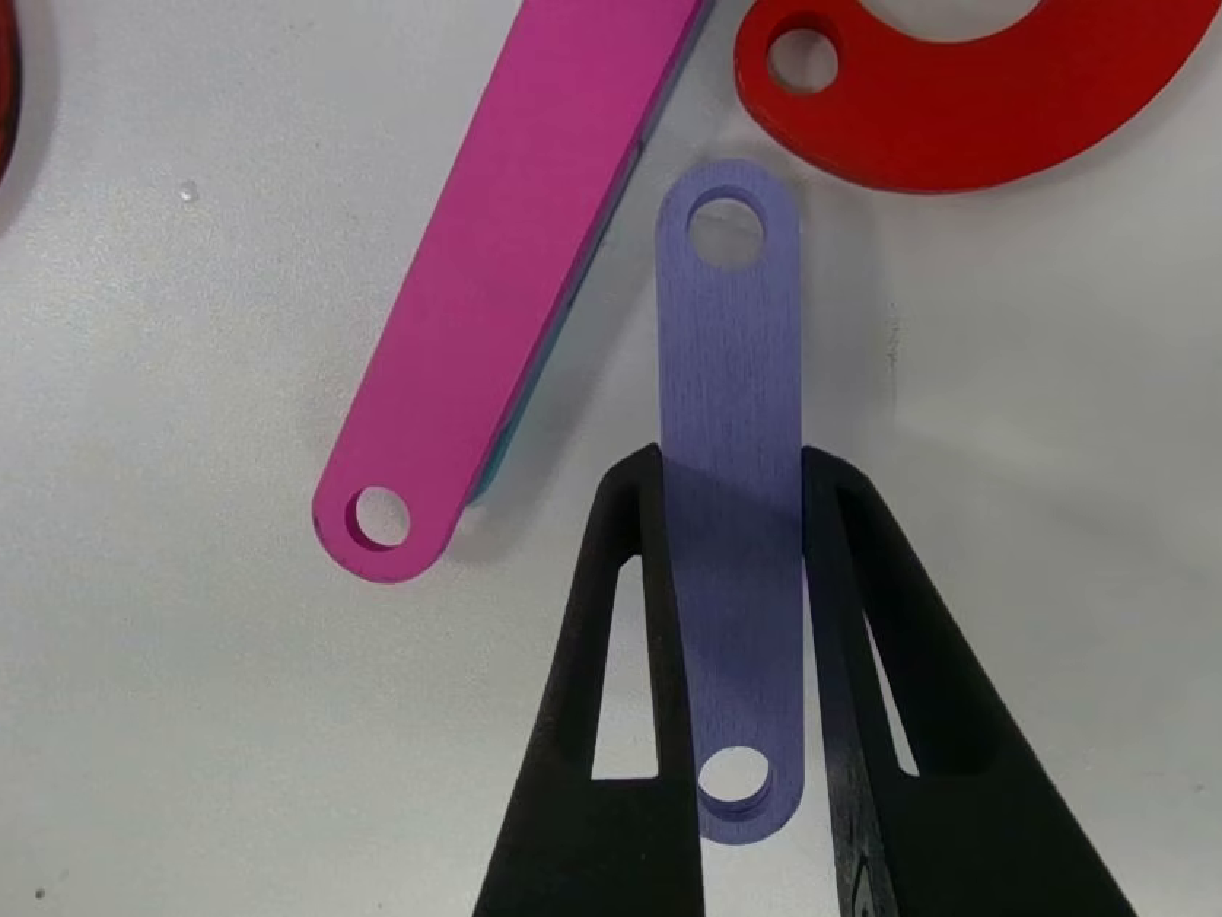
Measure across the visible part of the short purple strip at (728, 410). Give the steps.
Real size ≈ 9.4 cm
Opposite edges: (727, 159), (731, 844)
Apparent size = √((731 - 727)² + (844 - 159)²) = 685 px
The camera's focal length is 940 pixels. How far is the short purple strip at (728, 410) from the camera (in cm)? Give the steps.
Distance from the camera = focal length × real size / apparent size = 940 × 9.4 / 685 = 12.9 cm
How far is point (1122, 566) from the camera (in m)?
0.14
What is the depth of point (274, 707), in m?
0.16
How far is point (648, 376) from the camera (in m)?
0.14
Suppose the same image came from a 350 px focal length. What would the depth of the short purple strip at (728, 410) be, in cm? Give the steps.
Distance from the camera = focal length × real size / apparent size = 350 × 9.4 / 685 = 4.8 cm
